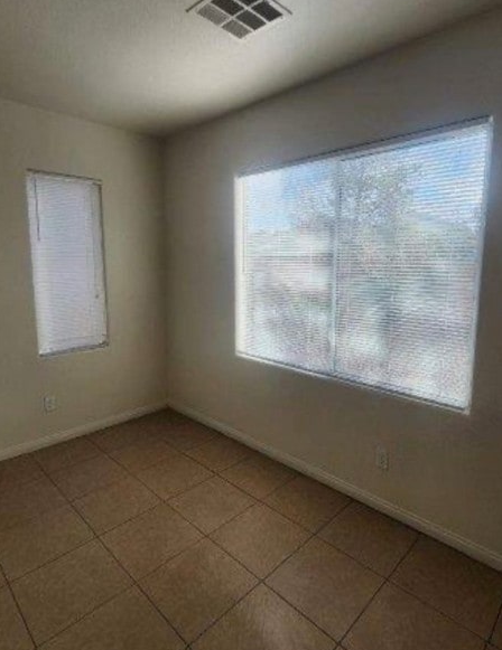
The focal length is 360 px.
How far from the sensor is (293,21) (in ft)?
5.29

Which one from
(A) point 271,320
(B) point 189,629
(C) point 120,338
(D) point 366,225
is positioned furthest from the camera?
(C) point 120,338

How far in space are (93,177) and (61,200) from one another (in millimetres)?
338

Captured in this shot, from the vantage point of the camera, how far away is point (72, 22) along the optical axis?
63.9 inches

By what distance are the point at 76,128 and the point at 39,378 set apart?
2.05 m

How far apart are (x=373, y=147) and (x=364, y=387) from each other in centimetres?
143

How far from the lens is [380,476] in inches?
89.4

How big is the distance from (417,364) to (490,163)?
1.07 metres

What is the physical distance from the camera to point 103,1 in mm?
1478

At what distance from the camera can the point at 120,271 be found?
3.33 m

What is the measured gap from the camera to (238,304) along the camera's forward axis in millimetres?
2992

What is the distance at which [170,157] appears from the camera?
3.34m

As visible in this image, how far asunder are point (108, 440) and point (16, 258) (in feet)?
5.40

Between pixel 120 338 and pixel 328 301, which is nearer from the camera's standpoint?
pixel 328 301

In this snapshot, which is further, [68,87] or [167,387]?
[167,387]

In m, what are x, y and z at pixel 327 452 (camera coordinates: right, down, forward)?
(0.52, 0.84, 2.52)

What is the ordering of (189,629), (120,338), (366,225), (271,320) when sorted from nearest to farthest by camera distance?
(189,629), (366,225), (271,320), (120,338)

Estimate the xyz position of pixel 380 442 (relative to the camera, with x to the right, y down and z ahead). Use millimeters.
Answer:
(772, 685, 2237)

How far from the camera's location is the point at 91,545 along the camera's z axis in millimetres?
2070

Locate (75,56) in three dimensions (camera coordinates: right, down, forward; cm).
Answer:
(-99, -152, 192)

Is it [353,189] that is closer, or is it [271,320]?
[353,189]

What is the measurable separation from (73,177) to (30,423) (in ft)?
6.58

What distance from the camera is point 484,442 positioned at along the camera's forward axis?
1.84m
